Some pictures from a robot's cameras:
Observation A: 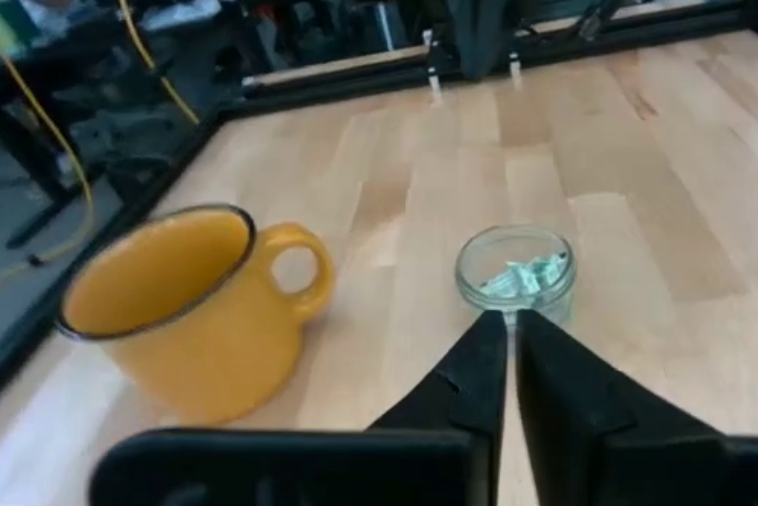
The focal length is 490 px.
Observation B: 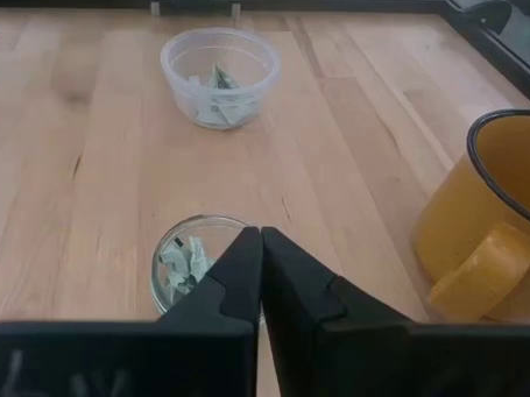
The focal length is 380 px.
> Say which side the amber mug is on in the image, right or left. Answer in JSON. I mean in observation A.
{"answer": "left"}
